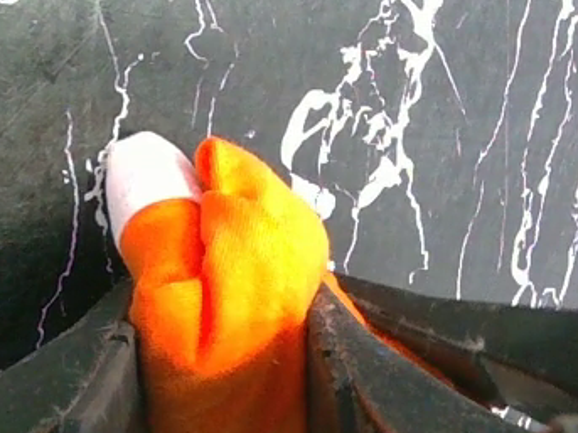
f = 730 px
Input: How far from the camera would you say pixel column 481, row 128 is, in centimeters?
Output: 23.9 cm
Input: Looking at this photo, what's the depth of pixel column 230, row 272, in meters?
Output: 0.116 m
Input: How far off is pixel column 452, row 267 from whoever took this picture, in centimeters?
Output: 25.4 cm
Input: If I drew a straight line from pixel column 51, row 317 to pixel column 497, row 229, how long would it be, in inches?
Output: 7.2 in
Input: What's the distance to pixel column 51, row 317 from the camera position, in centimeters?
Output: 13.6 cm
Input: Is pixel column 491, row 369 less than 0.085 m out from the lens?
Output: No
